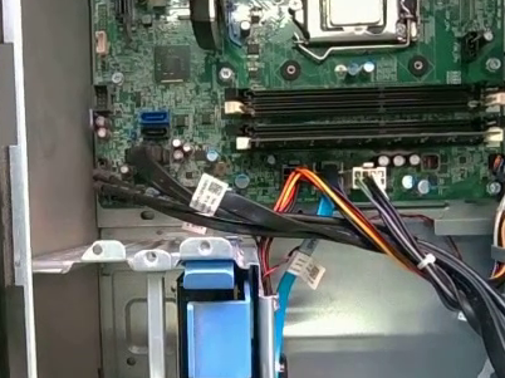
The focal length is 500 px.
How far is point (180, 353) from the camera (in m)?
0.170
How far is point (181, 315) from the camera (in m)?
0.168
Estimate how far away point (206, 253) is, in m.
0.162
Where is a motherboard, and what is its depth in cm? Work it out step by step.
Pixel: (261, 52)
Opposite edges: (94, 64), (504, 64)
Size in the image = 504 - 94 = 410 px
Real size ≈ 24.2 cm
Depth = focal length × real size / size in the image = 500 × 24.2 / 410 = 29.5 cm
